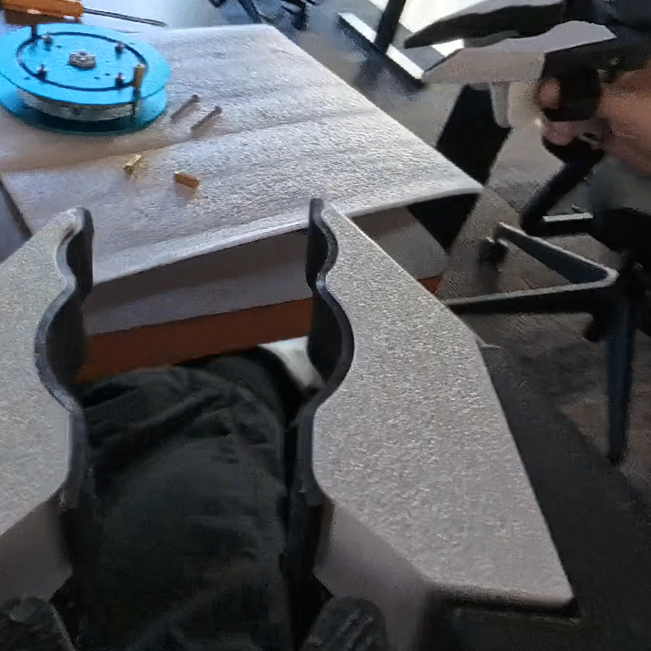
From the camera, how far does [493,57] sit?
0.38 metres

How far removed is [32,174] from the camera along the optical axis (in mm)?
337

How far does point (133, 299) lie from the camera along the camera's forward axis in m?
0.30

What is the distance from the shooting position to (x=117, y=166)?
1.197 feet

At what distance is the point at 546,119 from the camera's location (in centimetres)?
44.2

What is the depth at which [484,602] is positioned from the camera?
69mm

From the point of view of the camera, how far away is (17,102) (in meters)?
0.38
